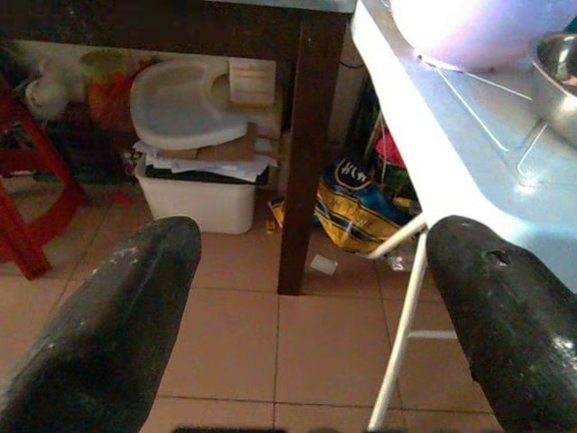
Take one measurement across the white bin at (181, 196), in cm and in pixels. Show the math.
True size ≈ 30.1 cm
Edges: (141, 186), (253, 214)
Size in the image = √((253 - 141)² + (214 - 186)²) = 115 px
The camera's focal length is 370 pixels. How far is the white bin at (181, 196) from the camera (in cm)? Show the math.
Distance = focal length · true size / size in the image = 370 · 30.1 / 115 = 96.8 cm
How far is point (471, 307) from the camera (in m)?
0.076
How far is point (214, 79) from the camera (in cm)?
112.4
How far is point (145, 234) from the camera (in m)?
0.079
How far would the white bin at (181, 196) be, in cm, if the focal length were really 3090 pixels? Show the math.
Distance = focal length · true size / size in the image = 3090 · 30.1 / 115 = 808.8 cm
